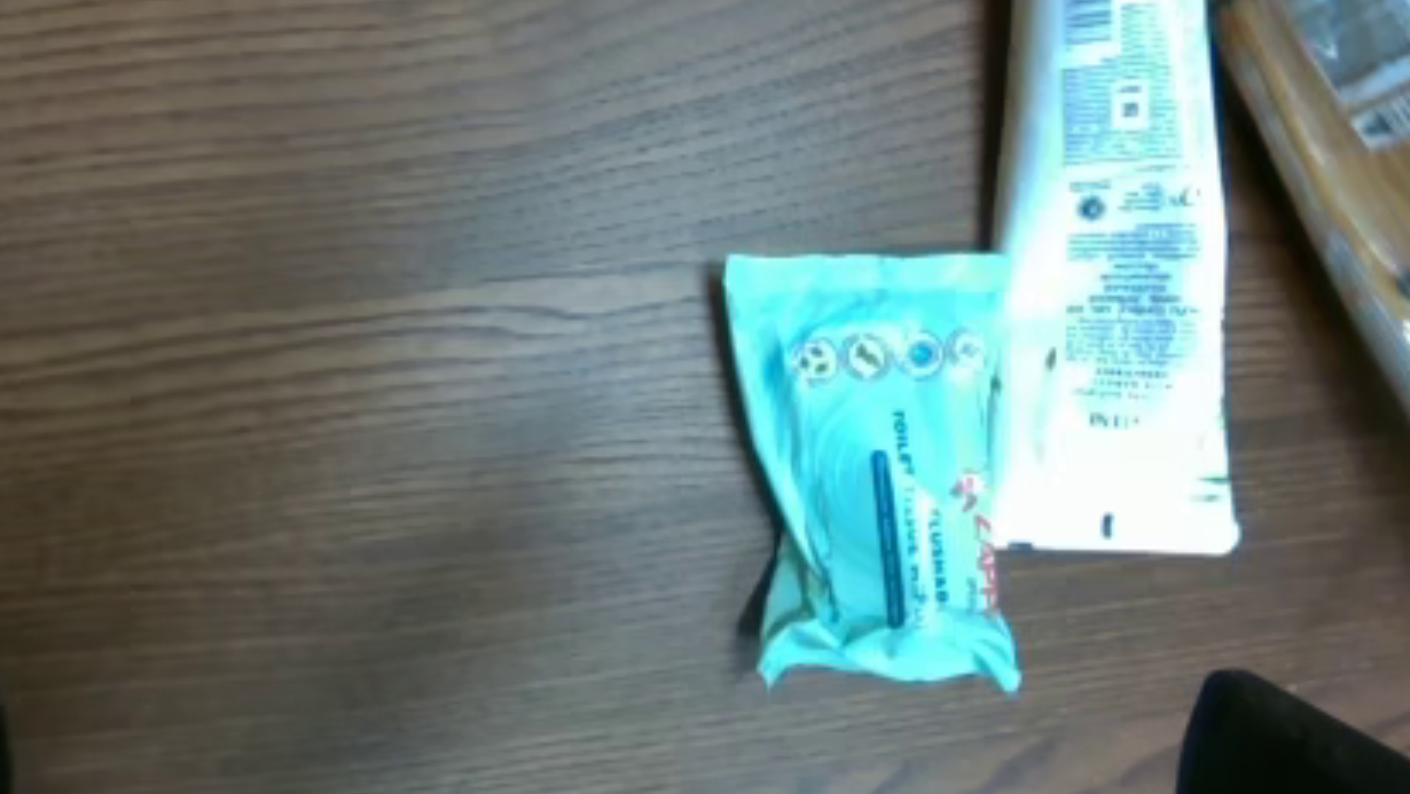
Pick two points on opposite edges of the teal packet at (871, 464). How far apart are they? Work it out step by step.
Physical span ≈ 12.0 cm
Edge pixels: (865, 258), (879, 674)
Apparent span = √((879 - 865)² + (674 - 258)²) = 416 px
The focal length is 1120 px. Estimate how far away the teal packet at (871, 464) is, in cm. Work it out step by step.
Depth = focal length × physical span / apparent span = 1120 × 12.0 / 416 = 32.3 cm
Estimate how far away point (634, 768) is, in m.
0.336
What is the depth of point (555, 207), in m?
0.337
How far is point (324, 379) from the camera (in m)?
0.328
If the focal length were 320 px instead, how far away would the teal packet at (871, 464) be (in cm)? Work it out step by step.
Depth = focal length × physical span / apparent span = 320 × 12.0 / 416 = 9.2 cm
